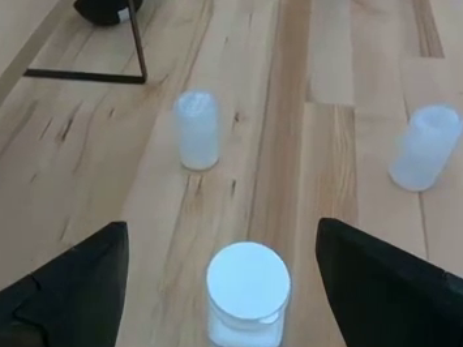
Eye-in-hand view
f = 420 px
[request] Were the photo printed and hung upside down on a wall, which of the chunky white bottle at (434, 127) or the round cap at (249, 283) would be seen nearer the floor?
[reply] The chunky white bottle
[request] If this image were projected onto a thin screen and watched from in front of the screen, would the round cap at (249, 283) appear to the right or left of the chunky white bottle at (434, 127)?
[reply] Left
[request] If the round cap at (249, 283) and the chunky white bottle at (434, 127) were packed into a tray keeping their left-to-right order from the photo, which end would the round cap at (249, 283) go in, left or right?
[reply] Left
